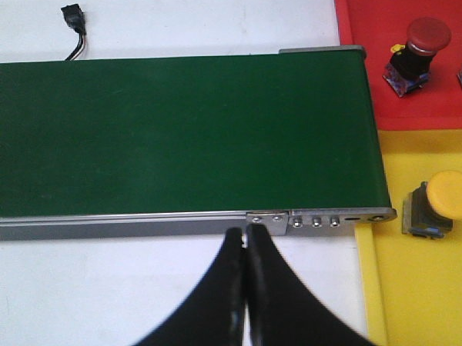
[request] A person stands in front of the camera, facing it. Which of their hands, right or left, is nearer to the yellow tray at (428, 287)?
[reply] left
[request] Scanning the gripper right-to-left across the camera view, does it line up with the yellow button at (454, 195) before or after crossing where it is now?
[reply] before
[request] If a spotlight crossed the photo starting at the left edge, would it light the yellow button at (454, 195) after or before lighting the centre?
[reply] after
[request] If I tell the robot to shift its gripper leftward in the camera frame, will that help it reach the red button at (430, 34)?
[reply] no
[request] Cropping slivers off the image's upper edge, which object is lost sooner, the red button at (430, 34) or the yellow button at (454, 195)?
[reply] the red button
